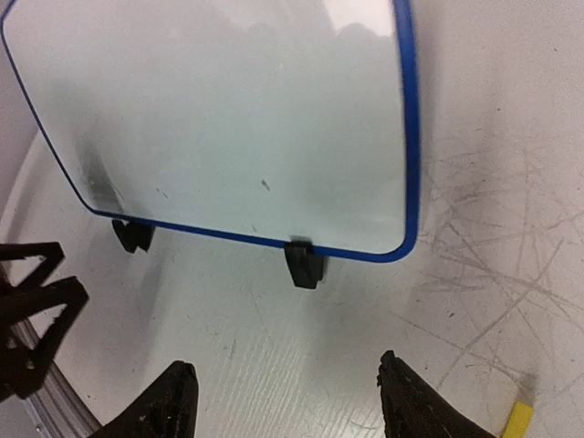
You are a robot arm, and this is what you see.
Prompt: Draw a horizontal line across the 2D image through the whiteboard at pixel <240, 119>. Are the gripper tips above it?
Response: no

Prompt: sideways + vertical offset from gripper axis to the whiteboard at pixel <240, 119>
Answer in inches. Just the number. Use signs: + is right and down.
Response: [-0.8, -2.7]

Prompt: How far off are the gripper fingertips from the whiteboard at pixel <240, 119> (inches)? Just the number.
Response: 4.0

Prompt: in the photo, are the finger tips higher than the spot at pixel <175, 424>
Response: yes

